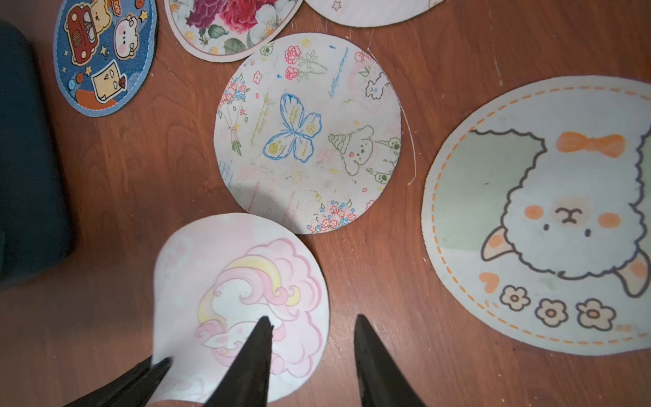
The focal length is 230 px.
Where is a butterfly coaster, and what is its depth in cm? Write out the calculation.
Pixel: (306, 137)
Edge pixels: (223, 93), (394, 169)
Size in the image = sqrt((394 - 223)**2 + (169 - 93)**2) = 187 px
Actual size ~ 18.0 cm
Distance = focal length * actual size / size in the image = 230 * 18.0 / 187 = 22.1 cm
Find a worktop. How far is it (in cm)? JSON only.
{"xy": [388, 282], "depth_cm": 19.1}
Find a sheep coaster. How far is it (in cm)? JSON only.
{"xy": [546, 219], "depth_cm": 16.2}
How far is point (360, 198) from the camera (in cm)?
19.5
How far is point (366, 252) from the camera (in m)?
0.20
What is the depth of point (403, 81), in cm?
18.7
